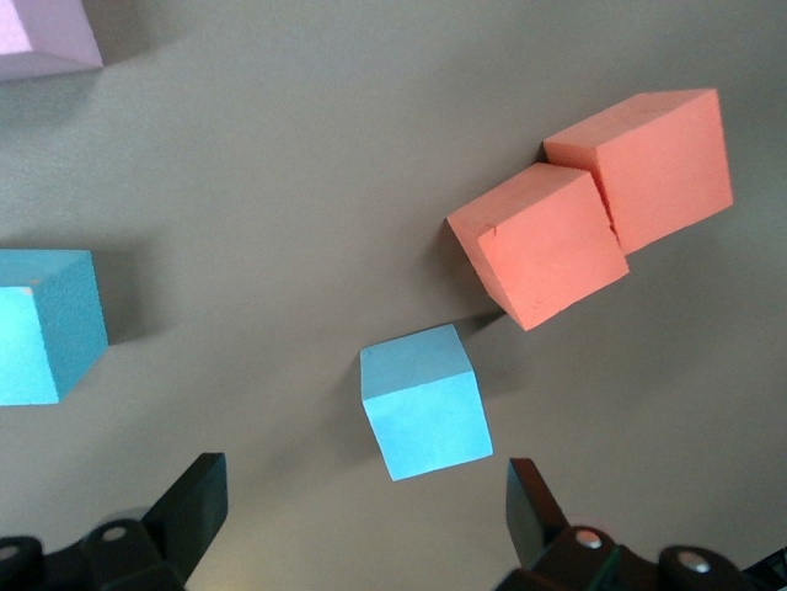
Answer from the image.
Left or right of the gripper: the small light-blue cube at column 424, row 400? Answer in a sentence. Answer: With respect to the fingers, the small light-blue cube at column 424, row 400 is located on the right.
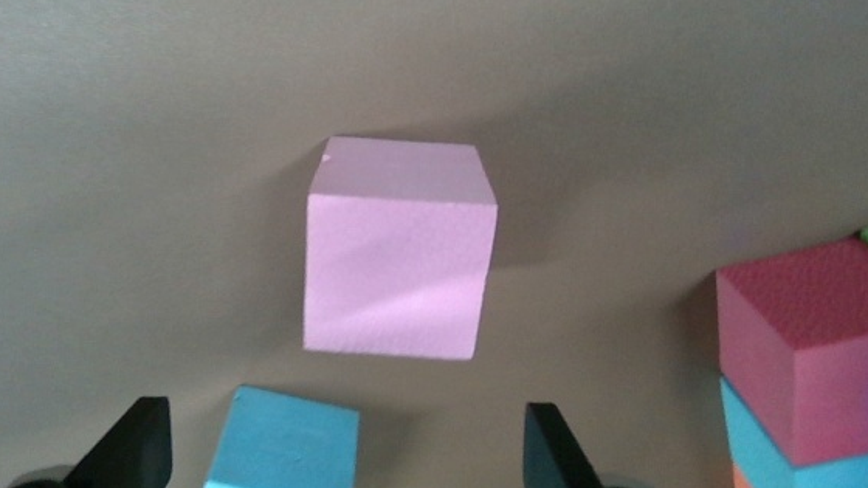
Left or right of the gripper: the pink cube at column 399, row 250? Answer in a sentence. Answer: With respect to the fingers, the pink cube at column 399, row 250 is located on the right.
